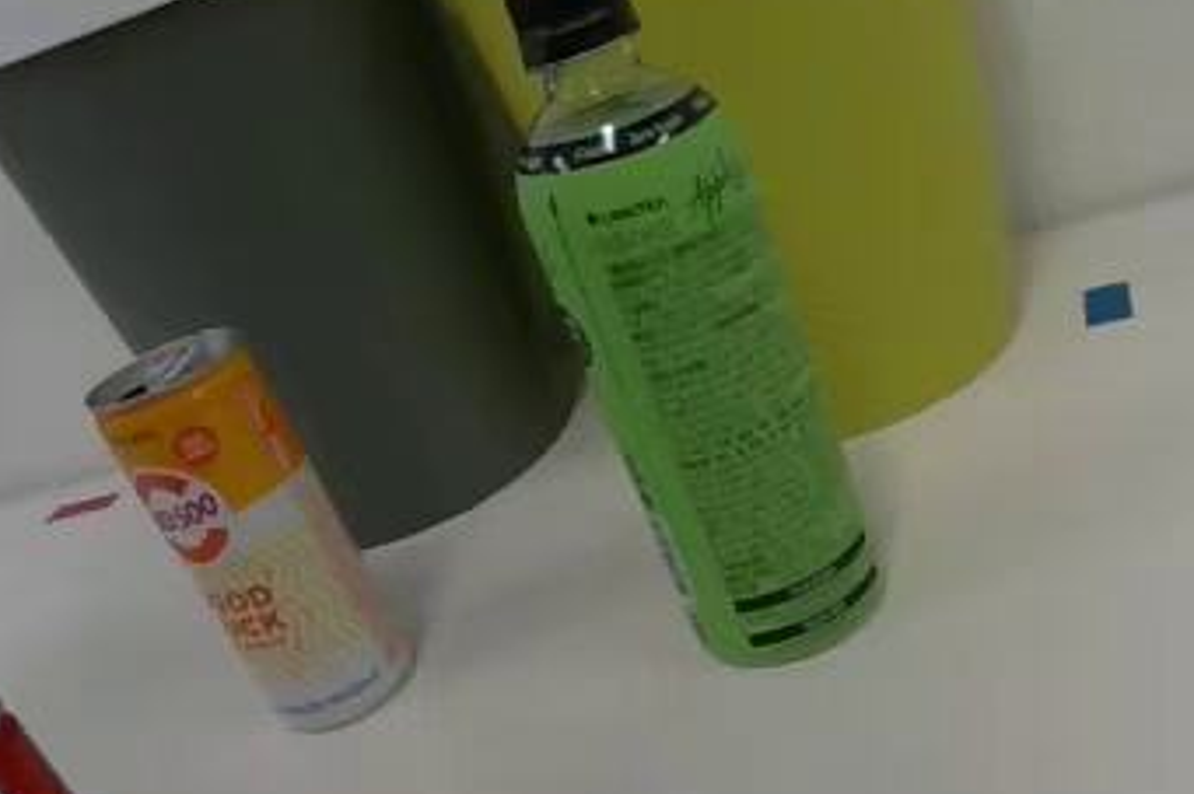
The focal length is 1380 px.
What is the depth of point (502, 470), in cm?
60.7
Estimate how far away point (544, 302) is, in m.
0.64
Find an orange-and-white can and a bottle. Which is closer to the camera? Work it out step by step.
Orange-and-white can: at (201, 438), depth ≈ 42.4 cm
Bottle: at (649, 229), depth ≈ 35.3 cm
Comparison: 35.3 < 42.4
Closer to the camera: bottle
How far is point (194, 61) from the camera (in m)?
0.47
